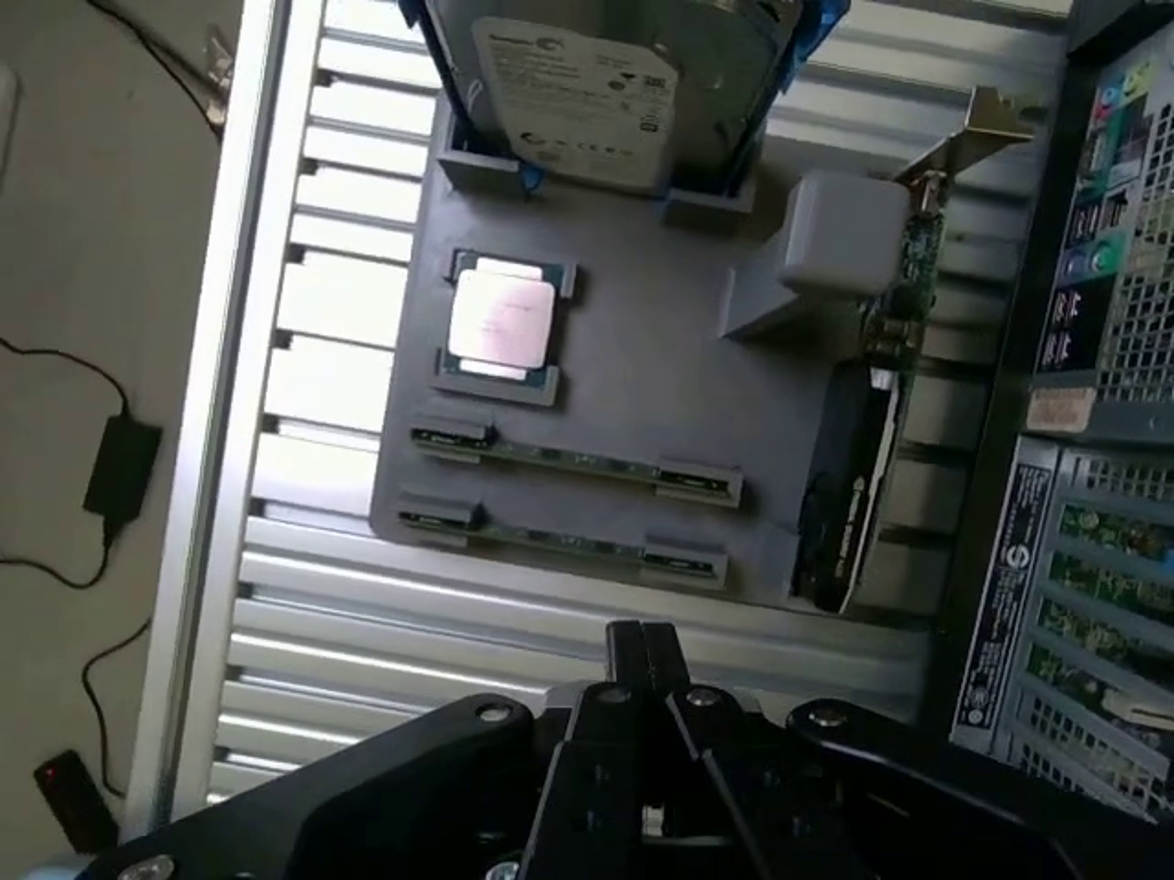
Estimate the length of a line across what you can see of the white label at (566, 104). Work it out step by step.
Physical size ~ 6.3 cm
Opposite edges: (487, 87), (672, 127)
Size in pixels = sqrt((672 - 487)**2 + (127 - 87)**2) = 189 px
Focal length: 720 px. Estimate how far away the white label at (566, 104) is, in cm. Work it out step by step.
Depth = focal length * physical size / size in pixels = 720 * 6.3 / 189 = 24.0 cm
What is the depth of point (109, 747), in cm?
132.2
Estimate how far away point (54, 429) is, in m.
1.268
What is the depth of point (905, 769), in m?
0.089
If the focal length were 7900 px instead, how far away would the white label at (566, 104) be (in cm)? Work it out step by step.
Depth = focal length * physical size / size in pixels = 7900 * 6.3 / 189 = 263.3 cm
